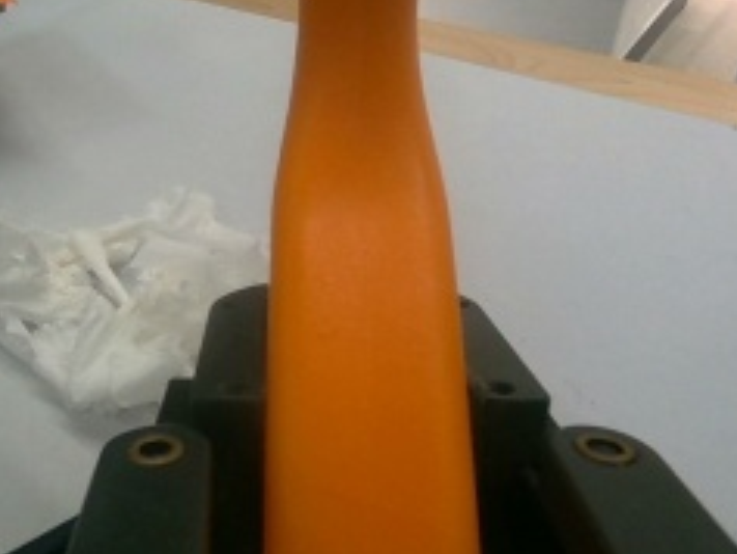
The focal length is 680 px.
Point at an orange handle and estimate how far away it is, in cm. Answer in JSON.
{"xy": [374, 549], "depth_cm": 6.6}
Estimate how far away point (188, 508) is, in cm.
6.3
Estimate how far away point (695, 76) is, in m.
0.434
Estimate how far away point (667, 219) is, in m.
0.295
